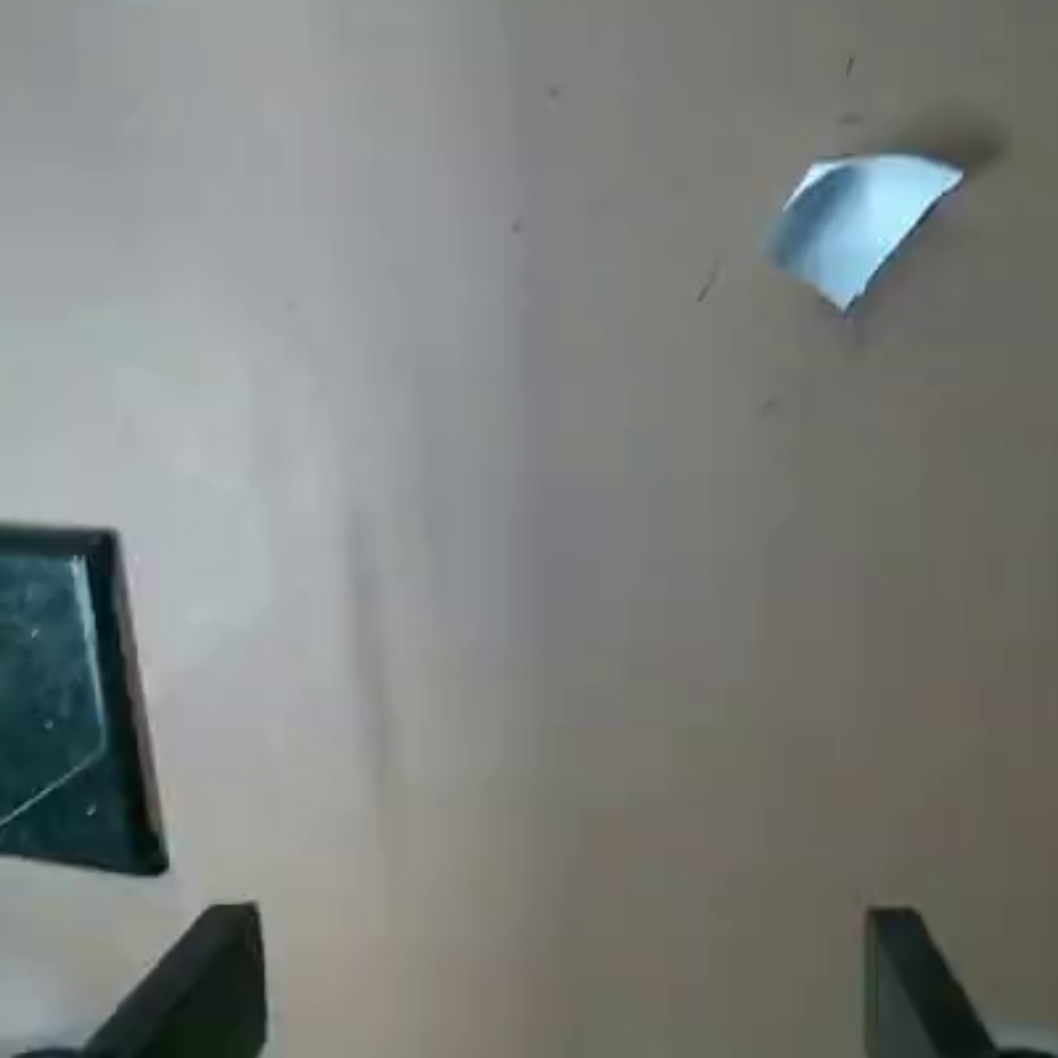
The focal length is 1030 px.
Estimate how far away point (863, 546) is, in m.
0.459
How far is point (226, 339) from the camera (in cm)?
48.5
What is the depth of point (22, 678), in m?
0.557
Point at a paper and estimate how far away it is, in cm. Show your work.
Location: (850, 210)
Endpoints: (797, 276), (902, 154)
Apparent span = sqrt((902 - 797)^2 + (276 - 154)^2) = 161 px
True span ≈ 6.1 cm
Distance from the camera = focal length * true span / apparent span = 1030 * 6.1 / 161 = 39.0 cm
